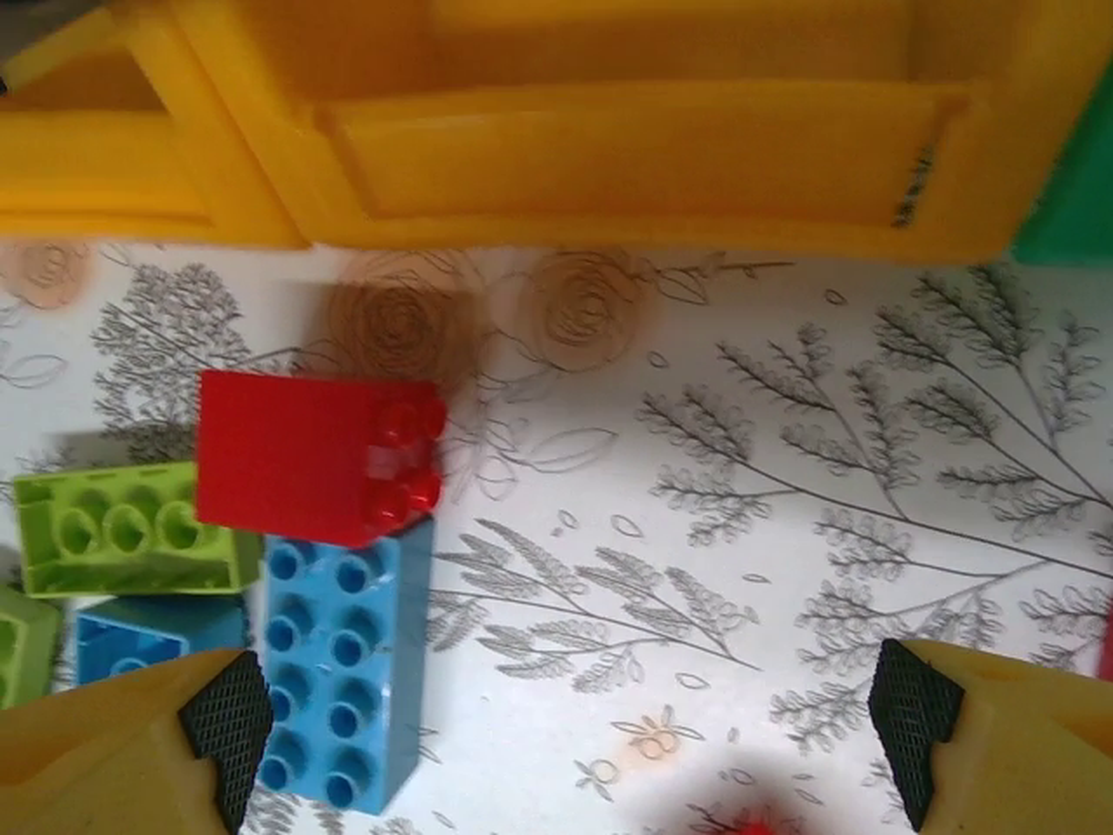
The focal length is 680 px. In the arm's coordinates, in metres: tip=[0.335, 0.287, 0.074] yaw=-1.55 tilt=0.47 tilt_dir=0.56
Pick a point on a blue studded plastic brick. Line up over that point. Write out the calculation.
Blue studded plastic brick: at (126, 634)
Where the gripper would land: (634, 568)
Error right in the image: about -0.119 m
Error up in the image: about -0.017 m
Image right, in the arm's axes = (cos(yaw), sin(yaw)) = (cos(-1.55), sin(-1.55)) = (0.021, -1.000)
Image up, in the arm's axes = (-sin(yaw), cos(yaw)) = (1.000, 0.021)
Move = error right * image right + error up * image up = -0.119 * (0.021, -1.000) + (-0.017) * (1.000, 0.021) = (-0.019, 0.119) m
Target = tip + move = (0.335, 0.287) + (-0.019, 0.119) = (0.316, 0.406) m
Length of the move = sqrt((-0.019)^2 + 0.119^2) = 0.121 m
Lined up already (within 0.02 m)? 0.121 >= 0.02, so no
